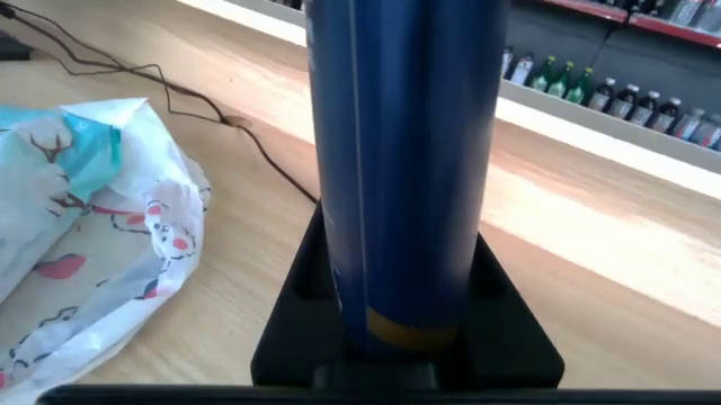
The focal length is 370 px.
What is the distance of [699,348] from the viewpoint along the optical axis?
393mm

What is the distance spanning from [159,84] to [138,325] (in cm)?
50.1

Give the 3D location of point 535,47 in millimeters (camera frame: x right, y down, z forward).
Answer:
(790, -701, 1653)

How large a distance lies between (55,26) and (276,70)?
0.529 metres

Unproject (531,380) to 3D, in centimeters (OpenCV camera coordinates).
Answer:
(3.0, 3.1, 6.4)

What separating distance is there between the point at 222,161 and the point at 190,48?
0.266 metres

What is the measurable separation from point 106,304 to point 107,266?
55 mm

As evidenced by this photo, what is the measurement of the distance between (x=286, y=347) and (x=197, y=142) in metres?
0.481

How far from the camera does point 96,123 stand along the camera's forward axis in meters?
0.340

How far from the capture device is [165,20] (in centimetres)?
60.5

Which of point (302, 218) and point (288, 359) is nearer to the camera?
point (288, 359)

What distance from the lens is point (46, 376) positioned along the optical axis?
0.202 meters

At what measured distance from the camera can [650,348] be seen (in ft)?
1.235

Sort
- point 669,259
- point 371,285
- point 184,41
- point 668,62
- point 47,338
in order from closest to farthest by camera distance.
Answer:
point 371,285, point 47,338, point 669,259, point 184,41, point 668,62

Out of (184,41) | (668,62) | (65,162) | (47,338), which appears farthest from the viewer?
(668,62)

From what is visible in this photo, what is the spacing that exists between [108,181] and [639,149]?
50.2cm

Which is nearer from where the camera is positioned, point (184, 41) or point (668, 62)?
point (184, 41)

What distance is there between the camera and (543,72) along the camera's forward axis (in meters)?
1.582

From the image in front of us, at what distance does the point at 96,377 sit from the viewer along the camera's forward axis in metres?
0.229

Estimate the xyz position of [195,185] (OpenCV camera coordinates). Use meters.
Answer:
(-0.154, -0.017, 0.347)

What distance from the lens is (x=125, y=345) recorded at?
24.7 centimetres

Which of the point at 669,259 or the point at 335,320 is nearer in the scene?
the point at 335,320

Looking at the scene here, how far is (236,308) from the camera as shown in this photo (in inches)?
11.26
